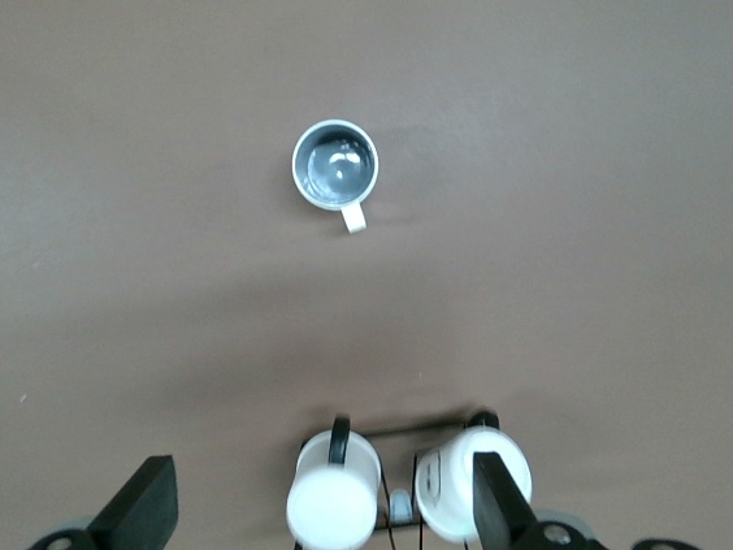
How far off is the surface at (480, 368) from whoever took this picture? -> 60.5 centimetres
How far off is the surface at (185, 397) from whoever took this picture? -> 61.3 centimetres
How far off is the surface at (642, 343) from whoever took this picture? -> 59.8 centimetres
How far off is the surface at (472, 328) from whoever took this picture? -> 59.7 centimetres
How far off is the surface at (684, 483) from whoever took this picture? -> 62.7 centimetres
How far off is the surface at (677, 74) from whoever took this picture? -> 54.8 centimetres
